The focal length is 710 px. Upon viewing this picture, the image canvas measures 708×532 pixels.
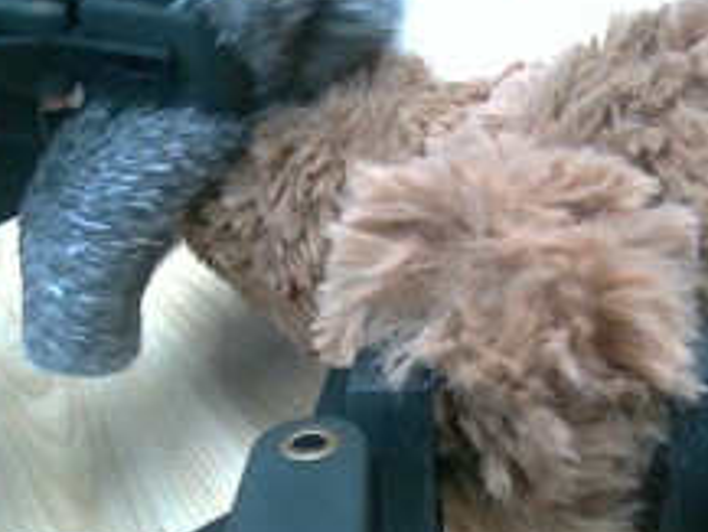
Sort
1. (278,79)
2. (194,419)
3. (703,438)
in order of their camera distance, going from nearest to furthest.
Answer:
(703,438) < (278,79) < (194,419)

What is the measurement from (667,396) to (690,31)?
0.182 ft

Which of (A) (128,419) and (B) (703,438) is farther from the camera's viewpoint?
(A) (128,419)

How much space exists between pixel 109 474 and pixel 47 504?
2.1cm

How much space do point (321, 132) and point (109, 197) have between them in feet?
0.178

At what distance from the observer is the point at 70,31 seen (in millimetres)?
177

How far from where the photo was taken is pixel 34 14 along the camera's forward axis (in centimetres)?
17.3

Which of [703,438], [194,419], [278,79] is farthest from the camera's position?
[194,419]

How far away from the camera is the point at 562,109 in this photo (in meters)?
0.105

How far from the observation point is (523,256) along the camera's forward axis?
0.257 ft

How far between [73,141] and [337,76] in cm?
6.7

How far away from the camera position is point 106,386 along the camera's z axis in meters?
0.294

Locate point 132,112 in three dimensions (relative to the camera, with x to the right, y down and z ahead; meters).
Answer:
(-0.053, -0.037, 0.182)

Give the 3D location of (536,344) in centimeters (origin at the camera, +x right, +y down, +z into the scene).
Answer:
(2.0, 0.8, 7.4)

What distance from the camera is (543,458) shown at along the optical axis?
0.072 metres

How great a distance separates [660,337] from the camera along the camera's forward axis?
0.234ft

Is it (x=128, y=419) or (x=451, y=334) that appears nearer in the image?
(x=451, y=334)

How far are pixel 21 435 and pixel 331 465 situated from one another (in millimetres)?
254

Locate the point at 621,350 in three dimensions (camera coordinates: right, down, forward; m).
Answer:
(0.029, 0.009, 0.073)

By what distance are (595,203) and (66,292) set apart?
0.487 ft

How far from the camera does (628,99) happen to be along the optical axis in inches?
3.76

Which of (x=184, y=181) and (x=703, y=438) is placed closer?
(x=703, y=438)

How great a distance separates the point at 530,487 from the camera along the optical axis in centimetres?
7.4
